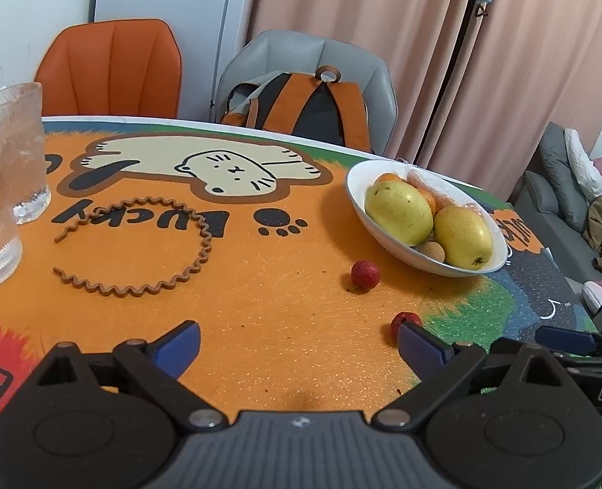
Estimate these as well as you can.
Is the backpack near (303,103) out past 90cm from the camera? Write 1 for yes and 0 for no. 0
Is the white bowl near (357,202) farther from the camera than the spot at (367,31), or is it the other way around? The spot at (367,31)
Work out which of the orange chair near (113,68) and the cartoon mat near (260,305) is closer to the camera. The cartoon mat
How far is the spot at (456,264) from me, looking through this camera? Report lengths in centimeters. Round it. 29cm
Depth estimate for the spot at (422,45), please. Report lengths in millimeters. 1265mm
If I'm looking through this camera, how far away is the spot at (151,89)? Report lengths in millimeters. 824mm
